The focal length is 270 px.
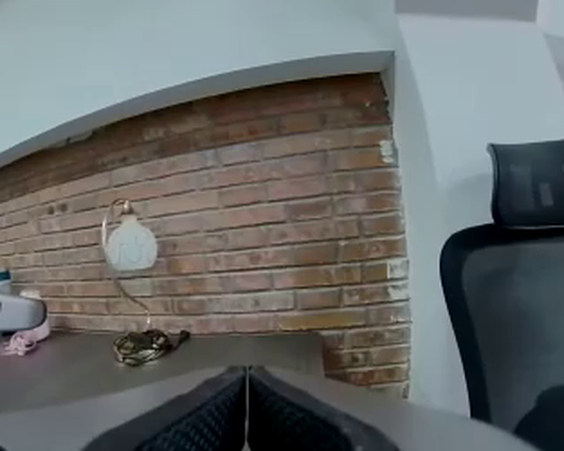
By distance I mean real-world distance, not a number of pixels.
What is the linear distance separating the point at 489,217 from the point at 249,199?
554 mm

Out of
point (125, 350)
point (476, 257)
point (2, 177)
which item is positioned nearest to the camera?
point (476, 257)

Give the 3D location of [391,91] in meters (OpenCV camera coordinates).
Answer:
(0.287, -0.344, 0.646)

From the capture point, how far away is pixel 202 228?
72.8 cm

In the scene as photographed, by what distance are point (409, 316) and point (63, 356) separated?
94.8 centimetres

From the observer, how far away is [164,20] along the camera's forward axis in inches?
23.59

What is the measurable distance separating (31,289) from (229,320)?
2.685 feet

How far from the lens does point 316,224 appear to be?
70.4 cm

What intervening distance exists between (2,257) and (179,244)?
0.88 metres

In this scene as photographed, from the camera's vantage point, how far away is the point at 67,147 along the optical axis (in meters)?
0.77

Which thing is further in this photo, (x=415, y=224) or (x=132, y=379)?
(x=415, y=224)

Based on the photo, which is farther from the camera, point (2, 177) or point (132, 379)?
point (2, 177)

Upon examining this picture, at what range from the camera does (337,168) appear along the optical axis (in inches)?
27.58

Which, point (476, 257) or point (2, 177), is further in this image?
point (2, 177)

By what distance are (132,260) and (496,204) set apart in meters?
0.74

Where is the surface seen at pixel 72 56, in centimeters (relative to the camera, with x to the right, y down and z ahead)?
(-62.9, -52.9, 62.1)

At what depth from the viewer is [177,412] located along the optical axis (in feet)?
0.22

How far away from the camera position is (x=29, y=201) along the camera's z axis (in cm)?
78.7

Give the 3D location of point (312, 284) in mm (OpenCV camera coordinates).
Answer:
(81, 153, 702)

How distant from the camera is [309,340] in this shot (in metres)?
0.65

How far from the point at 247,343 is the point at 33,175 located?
0.99 m

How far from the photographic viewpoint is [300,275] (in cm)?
70.5

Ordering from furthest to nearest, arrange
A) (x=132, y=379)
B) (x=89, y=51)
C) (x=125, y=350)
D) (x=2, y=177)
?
(x=2, y=177), (x=89, y=51), (x=125, y=350), (x=132, y=379)
